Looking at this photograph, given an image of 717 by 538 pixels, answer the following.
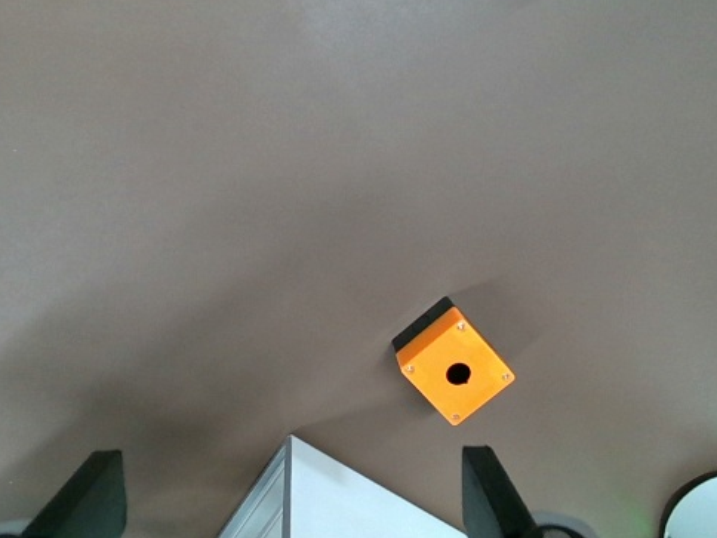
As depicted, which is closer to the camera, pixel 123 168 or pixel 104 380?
pixel 123 168

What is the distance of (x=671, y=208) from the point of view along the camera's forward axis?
0.544 metres

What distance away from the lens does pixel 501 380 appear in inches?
20.23

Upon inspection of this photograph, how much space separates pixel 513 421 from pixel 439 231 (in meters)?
0.216

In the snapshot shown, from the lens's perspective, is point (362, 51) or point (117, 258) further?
point (117, 258)

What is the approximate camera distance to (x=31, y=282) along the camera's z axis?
520 mm

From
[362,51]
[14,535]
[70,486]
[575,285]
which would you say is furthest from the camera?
[575,285]

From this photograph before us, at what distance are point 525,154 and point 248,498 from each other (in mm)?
431

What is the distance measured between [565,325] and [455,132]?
8.60 inches

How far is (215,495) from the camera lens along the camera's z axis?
596 millimetres

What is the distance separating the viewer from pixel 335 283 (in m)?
0.541

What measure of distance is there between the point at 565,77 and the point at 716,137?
0.502ft

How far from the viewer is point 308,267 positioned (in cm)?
53.5

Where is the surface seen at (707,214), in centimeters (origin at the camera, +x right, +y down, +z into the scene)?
(32.7, -5.2, 54.8)

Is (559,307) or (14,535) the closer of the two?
(14,535)

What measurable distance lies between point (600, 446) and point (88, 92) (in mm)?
606

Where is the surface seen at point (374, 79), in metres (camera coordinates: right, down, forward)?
(0.013, -0.164, 0.492)

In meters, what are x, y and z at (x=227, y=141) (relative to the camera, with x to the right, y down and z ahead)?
(-0.116, -0.113, 0.498)

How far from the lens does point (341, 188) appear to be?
51.7 centimetres

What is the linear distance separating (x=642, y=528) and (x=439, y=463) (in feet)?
0.803

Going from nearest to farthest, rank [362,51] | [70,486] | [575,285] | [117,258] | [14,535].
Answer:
[14,535], [70,486], [362,51], [117,258], [575,285]

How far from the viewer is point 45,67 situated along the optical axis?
0.469 meters

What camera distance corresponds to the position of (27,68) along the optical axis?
468 millimetres
